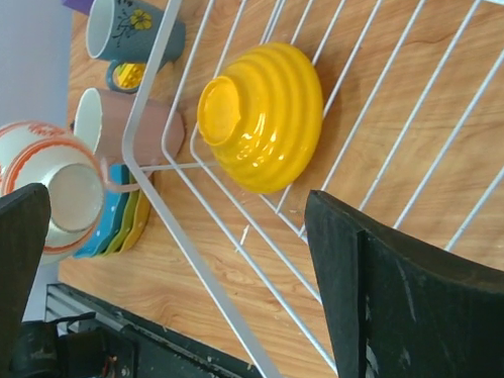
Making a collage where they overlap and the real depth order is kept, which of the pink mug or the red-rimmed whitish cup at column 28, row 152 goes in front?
The red-rimmed whitish cup.
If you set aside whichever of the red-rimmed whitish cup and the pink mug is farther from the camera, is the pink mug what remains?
No.
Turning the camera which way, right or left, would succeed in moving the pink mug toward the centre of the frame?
Left.
